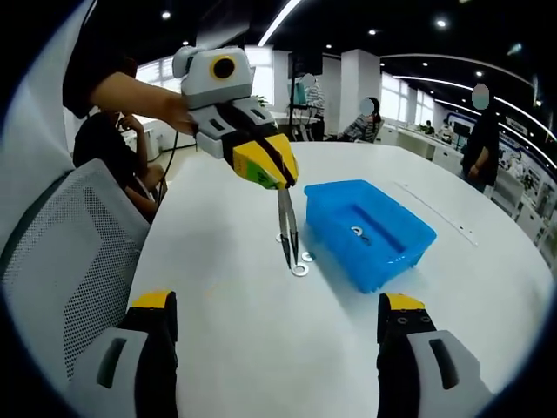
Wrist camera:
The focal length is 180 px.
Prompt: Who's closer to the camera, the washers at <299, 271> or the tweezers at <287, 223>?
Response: tweezers

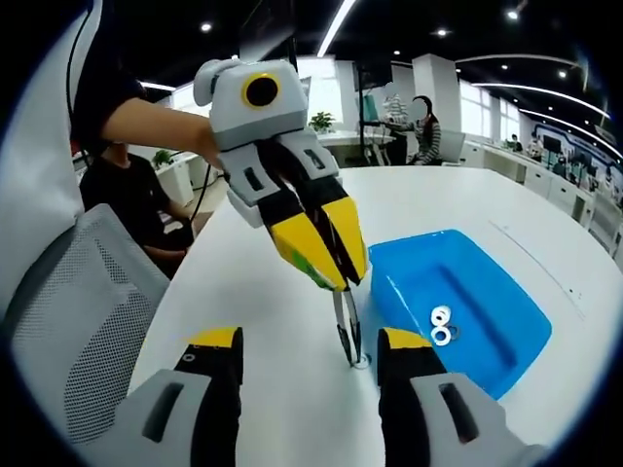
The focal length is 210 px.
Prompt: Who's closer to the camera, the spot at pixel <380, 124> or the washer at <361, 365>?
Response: washer at <361, 365>

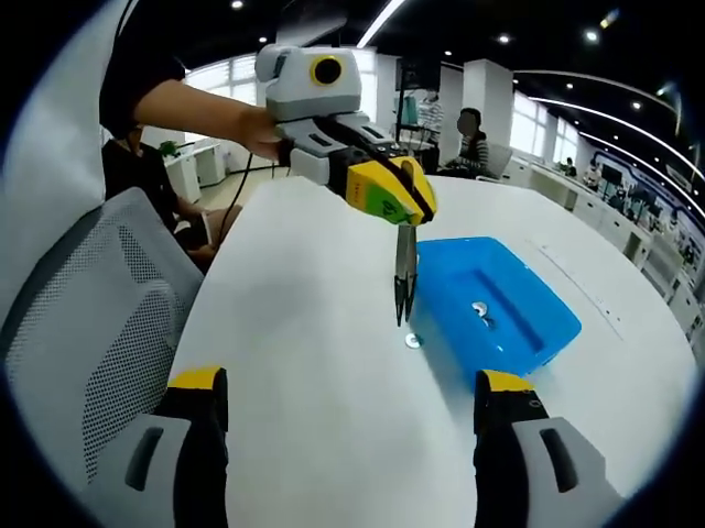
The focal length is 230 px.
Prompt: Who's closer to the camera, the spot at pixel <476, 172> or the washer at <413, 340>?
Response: washer at <413, 340>

